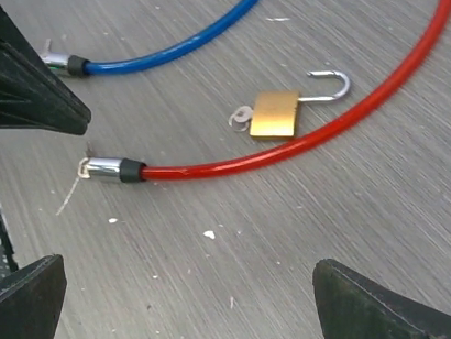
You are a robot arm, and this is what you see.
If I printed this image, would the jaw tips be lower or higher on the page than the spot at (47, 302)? In the image, the jaw tips appear higher than the spot at (47, 302).
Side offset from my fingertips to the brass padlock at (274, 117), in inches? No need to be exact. 3 inches to the right or so.
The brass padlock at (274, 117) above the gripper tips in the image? Yes.
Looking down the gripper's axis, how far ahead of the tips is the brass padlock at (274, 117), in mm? Roughly 234 millimetres ahead of the tips.
